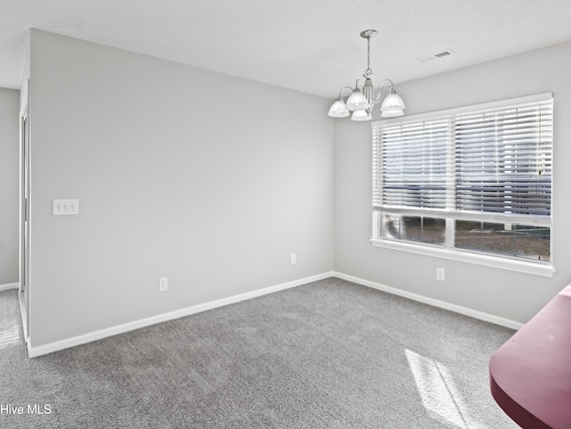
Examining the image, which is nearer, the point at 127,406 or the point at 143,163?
the point at 127,406

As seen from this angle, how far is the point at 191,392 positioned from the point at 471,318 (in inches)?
109

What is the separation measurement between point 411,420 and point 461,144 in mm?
2789

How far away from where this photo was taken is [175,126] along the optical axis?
11.5ft

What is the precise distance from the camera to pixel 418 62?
3517 millimetres

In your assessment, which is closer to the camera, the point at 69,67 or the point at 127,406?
the point at 127,406

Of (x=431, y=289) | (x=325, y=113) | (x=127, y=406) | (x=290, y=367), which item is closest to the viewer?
(x=127, y=406)

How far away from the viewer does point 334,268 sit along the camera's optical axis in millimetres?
5154

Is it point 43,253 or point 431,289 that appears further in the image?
point 431,289

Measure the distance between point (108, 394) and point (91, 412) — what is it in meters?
0.18

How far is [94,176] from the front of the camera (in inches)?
121

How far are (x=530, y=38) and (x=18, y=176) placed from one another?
5591 millimetres

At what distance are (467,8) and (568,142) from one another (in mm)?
1500

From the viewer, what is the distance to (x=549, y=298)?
3170mm

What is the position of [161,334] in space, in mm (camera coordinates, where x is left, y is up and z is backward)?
(1120, -1074, -3222)

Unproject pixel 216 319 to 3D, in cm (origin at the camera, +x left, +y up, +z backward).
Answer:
(69, -104, -355)

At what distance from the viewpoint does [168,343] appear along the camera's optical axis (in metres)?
3.04

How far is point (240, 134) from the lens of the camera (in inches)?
159

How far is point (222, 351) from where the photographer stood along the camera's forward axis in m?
2.90

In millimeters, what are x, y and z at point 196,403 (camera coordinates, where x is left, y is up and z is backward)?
(556, -1173, -2230)

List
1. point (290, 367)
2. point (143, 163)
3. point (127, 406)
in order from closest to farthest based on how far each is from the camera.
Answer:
point (127, 406)
point (290, 367)
point (143, 163)

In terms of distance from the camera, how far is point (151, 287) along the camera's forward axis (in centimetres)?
344

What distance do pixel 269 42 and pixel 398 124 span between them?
1965mm
